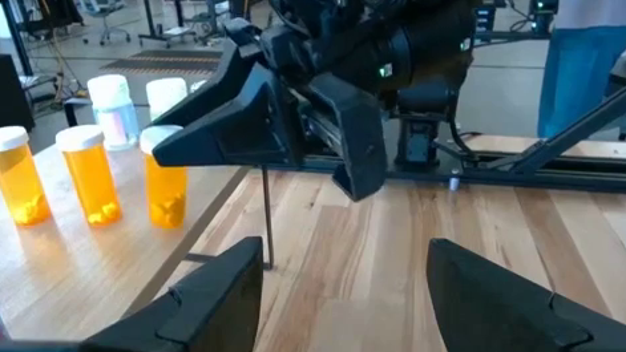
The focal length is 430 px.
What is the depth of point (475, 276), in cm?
8.3
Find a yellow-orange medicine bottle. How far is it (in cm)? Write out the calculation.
Pixel: (79, 140)
Opposite edges: (75, 126), (107, 223)
Apparent span = sqrt((107 - 75)^2 + (223 - 126)^2) = 102 px
Physical span: about 6.6 cm
Distance from the camera = focal length * physical span / apparent span = 430 * 6.6 / 102 = 27.8 cm
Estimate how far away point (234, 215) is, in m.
0.56
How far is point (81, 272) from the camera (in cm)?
24.4
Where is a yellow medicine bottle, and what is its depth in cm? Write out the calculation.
Pixel: (165, 178)
Opposite edges: (145, 179), (184, 175)
Apparent span = sqrt((184 - 145)^2 + (179 - 175)^2) = 39 px
Physical span: about 2.4 cm
Distance from the camera = focal length * physical span / apparent span = 430 * 2.4 / 39 = 26.5 cm
